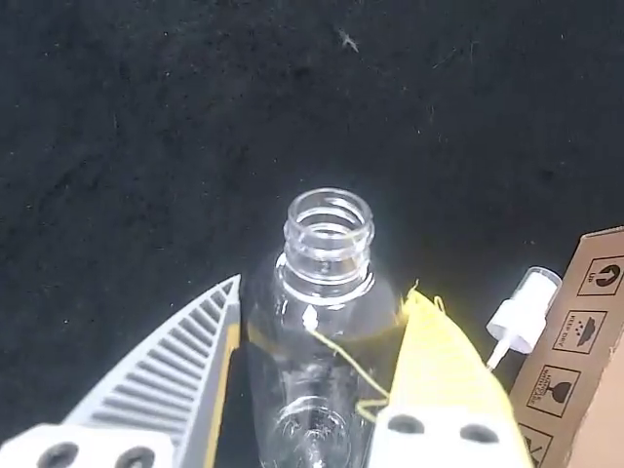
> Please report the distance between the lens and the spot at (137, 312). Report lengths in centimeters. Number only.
20
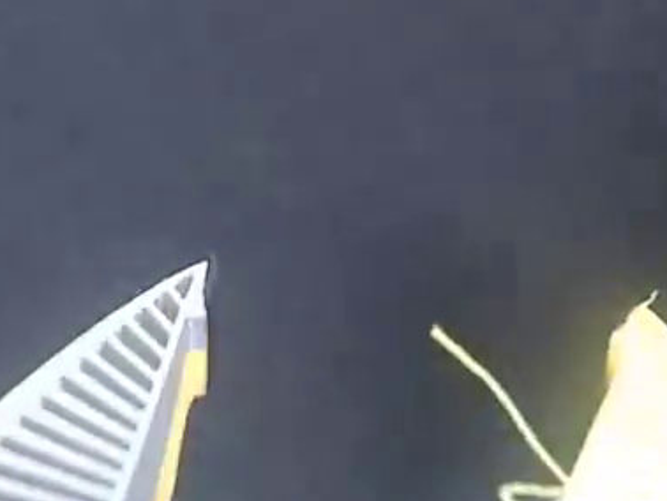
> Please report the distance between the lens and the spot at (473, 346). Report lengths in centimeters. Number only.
20
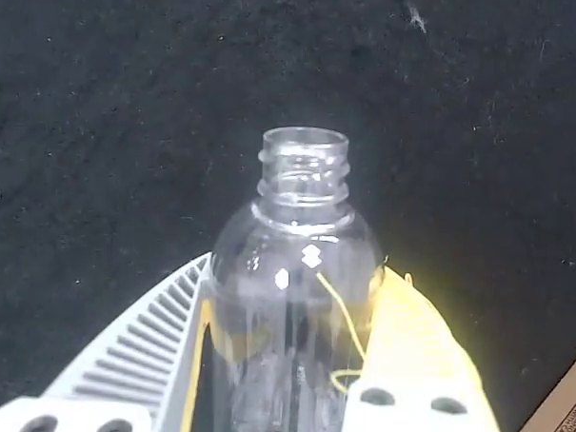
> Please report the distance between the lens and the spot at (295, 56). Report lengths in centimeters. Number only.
20
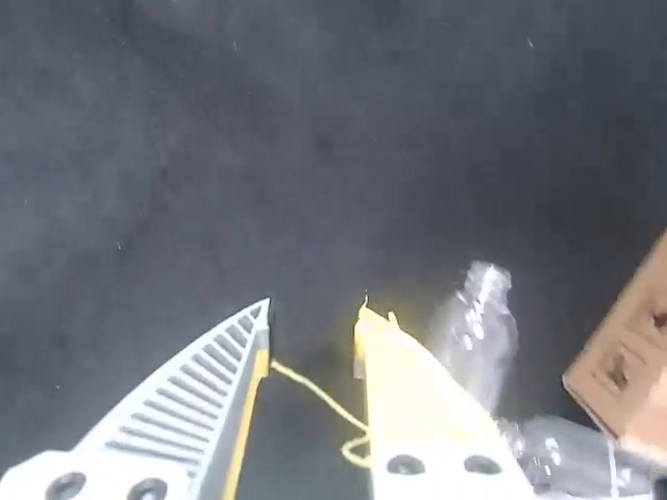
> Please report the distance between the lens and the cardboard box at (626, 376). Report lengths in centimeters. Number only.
23
